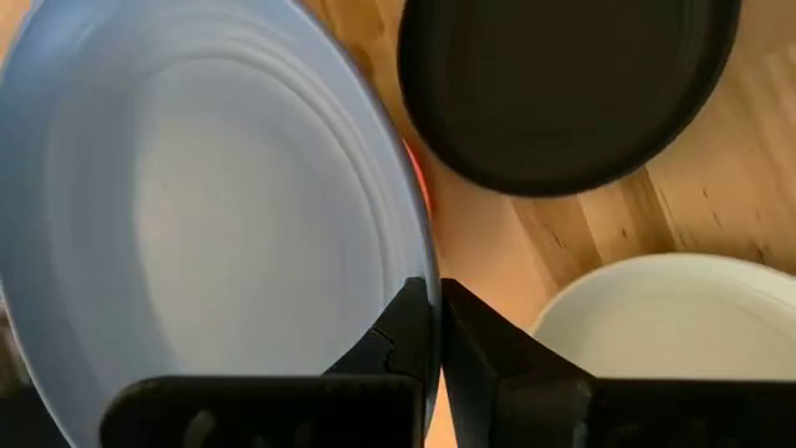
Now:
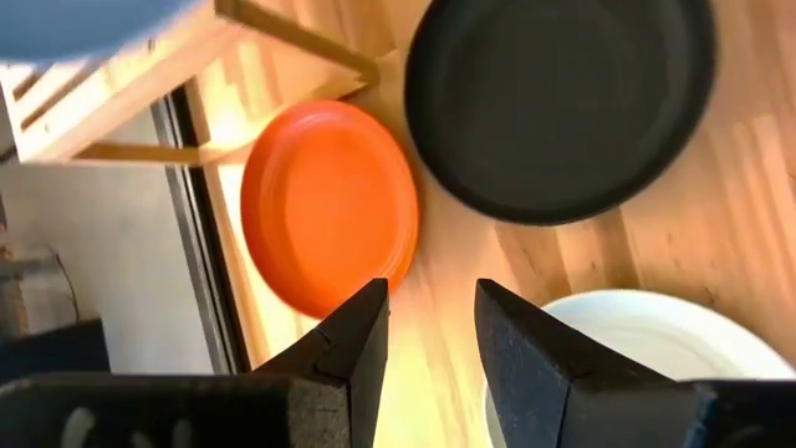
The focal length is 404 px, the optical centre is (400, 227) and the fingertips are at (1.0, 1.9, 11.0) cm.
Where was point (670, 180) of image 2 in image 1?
[699, 127]
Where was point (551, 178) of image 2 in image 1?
[566, 145]
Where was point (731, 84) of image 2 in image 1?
[757, 12]
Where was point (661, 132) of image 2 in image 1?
[681, 79]
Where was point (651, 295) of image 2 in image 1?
[690, 257]
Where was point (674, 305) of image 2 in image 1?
[718, 265]
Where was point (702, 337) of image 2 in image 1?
[754, 296]
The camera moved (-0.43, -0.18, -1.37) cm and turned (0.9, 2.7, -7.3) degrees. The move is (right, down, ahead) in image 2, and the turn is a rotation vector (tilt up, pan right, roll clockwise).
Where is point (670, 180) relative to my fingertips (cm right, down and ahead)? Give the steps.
Match in image 1: (699, 127)
Lens distortion: small
Corrected for the turn = (699, 127) rotated by (-0.9, -2.7, 7.3) degrees = (679, 173)
Shift in x = 679 − 670 = 9 px, too small to triangulate
Depth ≈ 26.0 cm
Right of the camera ≈ 17.6 cm
Down from the camera ≈ -3.1 cm
Offset = (right, down, depth) − fingertips = (17.6, -3.1, 26.0) − (1.0, 1.9, 11.0) = (16.6, -5.0, 15.0) cm
Between the fingers? no
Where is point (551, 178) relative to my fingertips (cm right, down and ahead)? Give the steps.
Match in image 1: (566, 145)
Lens distortion: small
Corrected for the turn = (566, 145) rotated by (-0.9, -2.7, 7.3) degrees = (552, 173)
Shift in y = 173 − 178 = -5 px, too small to triangulate
Depth ≈ 28.3 cm
Right of the camera = (x − centre x) × depth ÷ focal length = (551 − 400) × 28.3 ÷ 404 = 10.6 cm
Down from the camera = (y − centre y) × depth ÷ focal length = (178 − 227) × 28.3 ÷ 404 = -3.4 cm
Offset = (right, down, depth) − fingertips = (10.6, -3.4, 28.3) − (1.0, 1.9, 11.0) = (9.6, -5.3, 17.3) cm
Between the fingers? no
